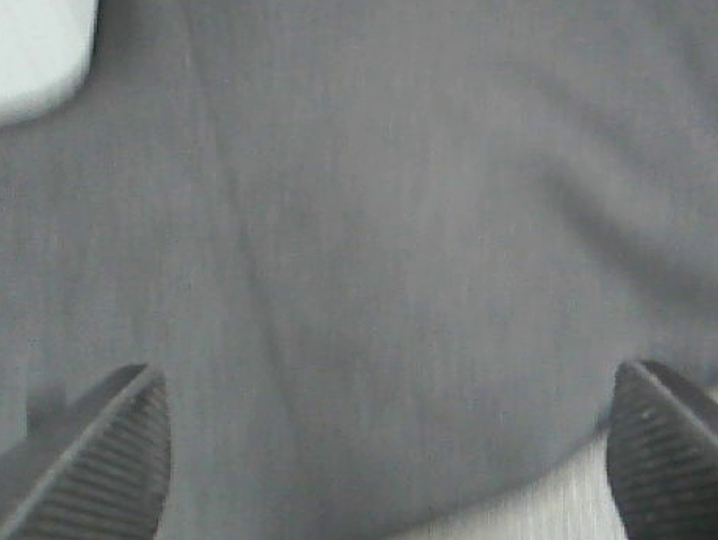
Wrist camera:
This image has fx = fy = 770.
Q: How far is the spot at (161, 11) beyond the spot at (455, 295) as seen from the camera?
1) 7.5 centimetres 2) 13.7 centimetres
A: 1)
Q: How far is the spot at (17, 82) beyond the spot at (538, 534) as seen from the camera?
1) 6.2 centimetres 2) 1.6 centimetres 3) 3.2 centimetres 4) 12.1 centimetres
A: 1)
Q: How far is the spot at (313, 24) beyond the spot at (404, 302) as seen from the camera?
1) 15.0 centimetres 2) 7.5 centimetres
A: 2)
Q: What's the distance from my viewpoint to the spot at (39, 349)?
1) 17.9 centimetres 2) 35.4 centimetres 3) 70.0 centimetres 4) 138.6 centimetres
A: 2)
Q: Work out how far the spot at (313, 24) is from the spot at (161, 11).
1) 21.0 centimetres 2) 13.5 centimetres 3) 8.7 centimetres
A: 3)
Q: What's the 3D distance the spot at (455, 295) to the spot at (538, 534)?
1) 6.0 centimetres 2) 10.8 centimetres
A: 2)
